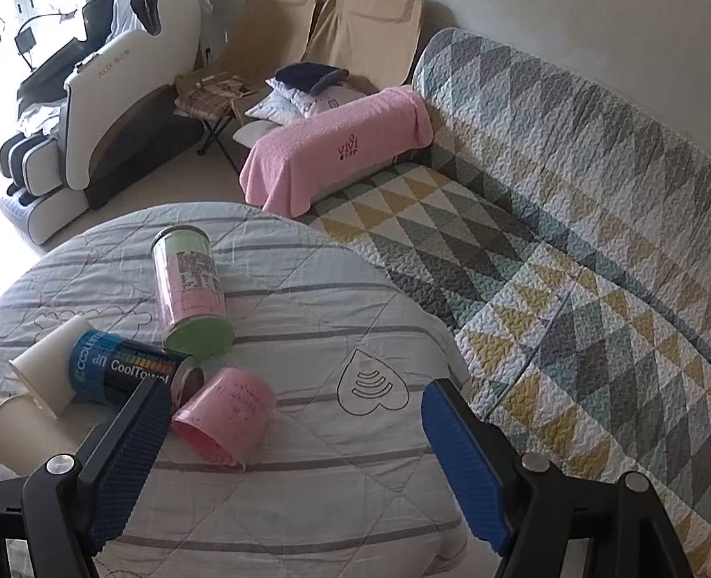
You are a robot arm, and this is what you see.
Between the point at <186, 334> and the patterned sofa at <592, 253>, which is at greater depth? Reply in plain English. -> It's the patterned sofa at <592, 253>.
depth from camera for the point at <123, 401>
Give it in millimeters. Reply in plain English. -> That's 273 mm.
Is the point at <558, 439> located more distant from the camera compared to the point at <34, 338>? Reply YES or NO. -> YES
Report the point-to-point distance between the patterned sofa at <592, 253> and the point at <123, 401>. Give it in millimeters. Reply in plain English. -> Estimated: 1129 mm.
From the camera's point of view, how much farther is the point at <431, 336> than the point at <364, 527>? Give it in millimeters. Reply in plain English. -> 150 mm behind.
depth of the point at <252, 522>
Give it in millimeters. Reply in plain English. -> The camera is 259 mm from the point at <252, 522>.
Please give distance of the point at <364, 527> from the point at <252, 522>. Give it in millimeters. Reply in plain English. -> I get 85 mm.
